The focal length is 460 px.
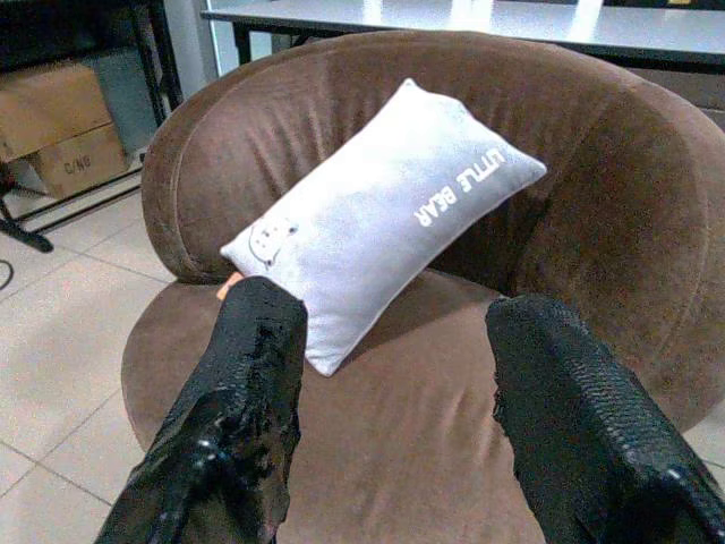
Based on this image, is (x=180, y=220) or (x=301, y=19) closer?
(x=180, y=220)

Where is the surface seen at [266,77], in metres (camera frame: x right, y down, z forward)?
(-0.167, -0.325, 0.780)

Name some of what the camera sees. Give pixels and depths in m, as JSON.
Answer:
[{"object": "sofa pillow", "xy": [381, 215], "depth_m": 0.607}]

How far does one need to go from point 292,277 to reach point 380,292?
11.8cm

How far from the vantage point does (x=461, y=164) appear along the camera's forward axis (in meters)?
0.623

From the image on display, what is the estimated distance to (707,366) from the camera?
1.606 ft

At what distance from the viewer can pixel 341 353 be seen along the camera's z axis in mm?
598

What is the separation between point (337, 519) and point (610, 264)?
446 mm

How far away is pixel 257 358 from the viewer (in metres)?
0.070

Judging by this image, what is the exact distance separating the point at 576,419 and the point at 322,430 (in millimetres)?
510

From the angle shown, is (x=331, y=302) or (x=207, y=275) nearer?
(x=331, y=302)

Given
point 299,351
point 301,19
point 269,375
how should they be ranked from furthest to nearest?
point 301,19 > point 299,351 > point 269,375

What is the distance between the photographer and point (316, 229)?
617 millimetres

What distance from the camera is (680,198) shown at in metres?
0.535

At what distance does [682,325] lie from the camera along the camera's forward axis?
49.7cm

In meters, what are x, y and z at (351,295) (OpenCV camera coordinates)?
(-0.017, 0.034, 0.594)

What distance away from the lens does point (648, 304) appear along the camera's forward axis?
0.528 metres

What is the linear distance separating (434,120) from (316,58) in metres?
0.287
